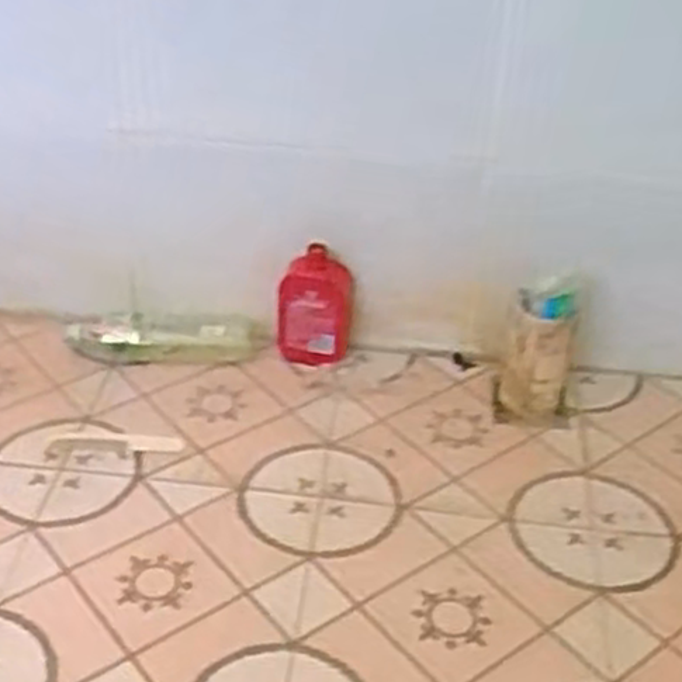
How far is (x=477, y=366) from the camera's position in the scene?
1.35 metres

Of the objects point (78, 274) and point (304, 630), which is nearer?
point (304, 630)

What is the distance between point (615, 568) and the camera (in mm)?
1095

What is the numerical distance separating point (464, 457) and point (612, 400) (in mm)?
225

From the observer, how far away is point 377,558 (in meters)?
1.09

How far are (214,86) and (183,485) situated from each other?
1.640ft

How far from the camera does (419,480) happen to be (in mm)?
1187

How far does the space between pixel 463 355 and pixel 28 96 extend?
646 mm

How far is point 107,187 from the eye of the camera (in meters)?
1.38

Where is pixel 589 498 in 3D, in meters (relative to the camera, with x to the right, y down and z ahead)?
(0.272, 0.172, 1.171)

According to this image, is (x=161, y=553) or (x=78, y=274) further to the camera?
(x=78, y=274)

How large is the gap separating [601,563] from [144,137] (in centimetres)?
75.5

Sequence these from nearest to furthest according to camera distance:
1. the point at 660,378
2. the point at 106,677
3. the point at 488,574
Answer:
the point at 106,677
the point at 488,574
the point at 660,378

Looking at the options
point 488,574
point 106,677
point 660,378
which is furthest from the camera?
point 660,378

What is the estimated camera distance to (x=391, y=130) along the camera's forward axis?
1.33 meters

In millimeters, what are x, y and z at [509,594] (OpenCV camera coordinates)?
(167, 250, 1060)

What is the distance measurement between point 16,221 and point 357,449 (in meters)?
0.56

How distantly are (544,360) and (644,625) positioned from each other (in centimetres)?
33.4

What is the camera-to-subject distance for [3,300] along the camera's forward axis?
4.726ft

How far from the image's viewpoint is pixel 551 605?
1.05 m

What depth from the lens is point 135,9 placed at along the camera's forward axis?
3.974 ft

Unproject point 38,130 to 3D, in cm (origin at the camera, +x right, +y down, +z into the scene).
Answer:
(-39.1, -27.3, 135.0)

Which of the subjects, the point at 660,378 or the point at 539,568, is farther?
the point at 660,378
